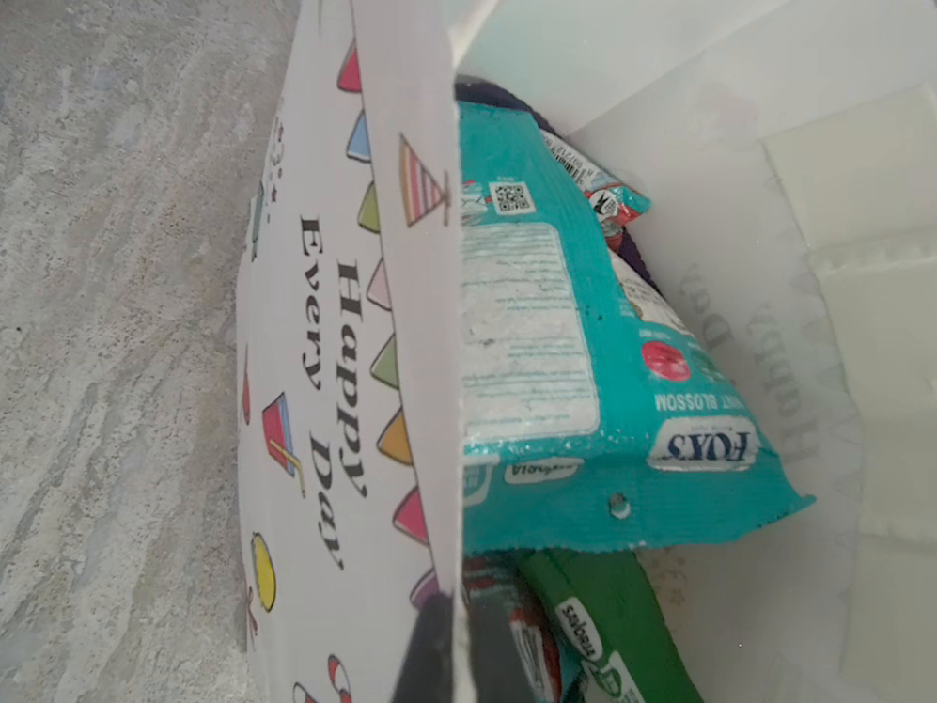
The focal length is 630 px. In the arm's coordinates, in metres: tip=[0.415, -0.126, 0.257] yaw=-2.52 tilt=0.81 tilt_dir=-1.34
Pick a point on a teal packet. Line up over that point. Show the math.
Teal packet: at (614, 445)
Where the gripper would land: (284, 503)
Error right in the image ≈ 0.060 m
Error up in the image ≈ 0.025 m
Image right, in the arm's axes = (cos(yaw), sin(yaw)) = (cos(-2.52), sin(-2.52)) = (-0.813, -0.582)
Image up, in the arm's axes = (-sin(yaw), cos(yaw)) = (0.582, -0.813)
Move = error right × image right + error up × image up = 0.060 × (-0.813, -0.582) + 0.025 × (0.582, -0.813) = (-0.034, -0.055) m
Target = tip + move = (0.415, -0.126) + (-0.034, -0.055) = (0.381, -0.181) m
Length of the move = √((-0.034)² + (-0.055)²) = 0.065 m
Already lined up (within 0.02 m)? 0.065 ≥ 0.02, so no
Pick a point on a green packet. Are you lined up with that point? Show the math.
Green packet: at (595, 593)
Where the gripper would land: (284, 503)
Error right in the image ≈ 0.069 m
Error up in the image ≈ -0.014 m
Image right, in the arm's axes = (cos(yaw), sin(yaw)) = (cos(-2.52), sin(-2.52)) = (-0.813, -0.582)
Image up, in the arm's axes = (-sin(yaw), cos(yaw)) = (0.582, -0.813)
Move = error right × image right + error up × image up = 0.069 × (-0.813, -0.582) + (-0.014) × (0.582, -0.813) = (-0.064, -0.029) m
Target = tip + move = (0.415, -0.126) + (-0.064, -0.029) = (0.351, -0.155) m
Length of the move = √((-0.064)² + (-0.029)²) = 0.070 m
Lined up (within 0.02 m)? 0.070 ≥ 0.02, so no
